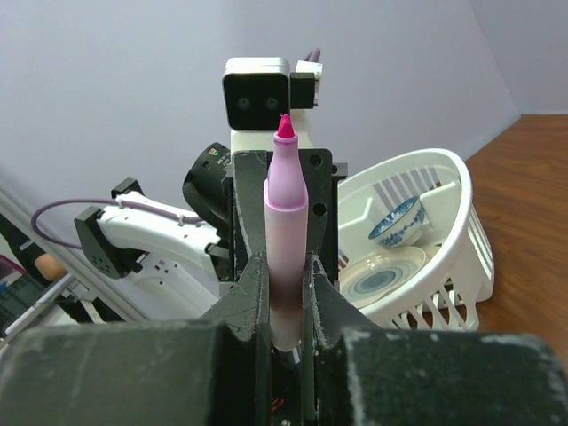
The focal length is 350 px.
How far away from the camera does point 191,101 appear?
2.360 feet

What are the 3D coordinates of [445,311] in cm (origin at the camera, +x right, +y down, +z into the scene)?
(21.6, 13.1, 48.7)

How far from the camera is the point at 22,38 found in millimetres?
635

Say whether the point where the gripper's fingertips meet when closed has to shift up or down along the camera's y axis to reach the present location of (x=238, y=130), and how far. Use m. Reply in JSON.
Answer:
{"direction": "up", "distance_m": 0.078}

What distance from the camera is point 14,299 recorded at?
1.22 meters

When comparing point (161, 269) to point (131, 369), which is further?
point (161, 269)

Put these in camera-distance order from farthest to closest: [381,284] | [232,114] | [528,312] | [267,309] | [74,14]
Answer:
[74,14] > [381,284] > [528,312] > [232,114] > [267,309]

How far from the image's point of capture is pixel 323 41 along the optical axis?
0.74 meters

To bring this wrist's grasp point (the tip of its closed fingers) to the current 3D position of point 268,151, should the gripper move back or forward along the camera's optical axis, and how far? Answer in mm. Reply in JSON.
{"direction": "forward", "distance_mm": 76}

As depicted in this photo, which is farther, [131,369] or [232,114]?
[232,114]

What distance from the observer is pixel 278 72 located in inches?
8.39

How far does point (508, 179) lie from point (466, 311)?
0.35 meters

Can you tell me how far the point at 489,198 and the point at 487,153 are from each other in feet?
0.62

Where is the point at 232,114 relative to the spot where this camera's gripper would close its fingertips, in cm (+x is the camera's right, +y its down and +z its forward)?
(-3.7, -8.6, 8.0)

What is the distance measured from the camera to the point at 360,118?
799 millimetres

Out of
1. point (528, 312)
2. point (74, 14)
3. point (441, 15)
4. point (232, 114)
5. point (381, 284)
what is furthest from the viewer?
point (441, 15)

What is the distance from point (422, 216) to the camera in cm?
63.1

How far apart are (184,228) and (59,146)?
495mm

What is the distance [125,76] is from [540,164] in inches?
32.63

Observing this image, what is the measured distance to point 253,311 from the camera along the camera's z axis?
0.277ft

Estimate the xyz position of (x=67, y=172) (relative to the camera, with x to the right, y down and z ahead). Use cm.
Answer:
(-46.9, -9.6, 72.6)

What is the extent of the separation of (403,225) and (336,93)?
0.34 meters

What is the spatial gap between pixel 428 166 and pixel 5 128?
82.8 cm

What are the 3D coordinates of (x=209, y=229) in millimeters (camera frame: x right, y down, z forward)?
(-89, 12, 384)

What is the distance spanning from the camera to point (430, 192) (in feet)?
2.11

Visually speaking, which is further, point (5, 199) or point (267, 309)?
point (5, 199)

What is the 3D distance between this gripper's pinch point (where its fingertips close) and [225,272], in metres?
0.23
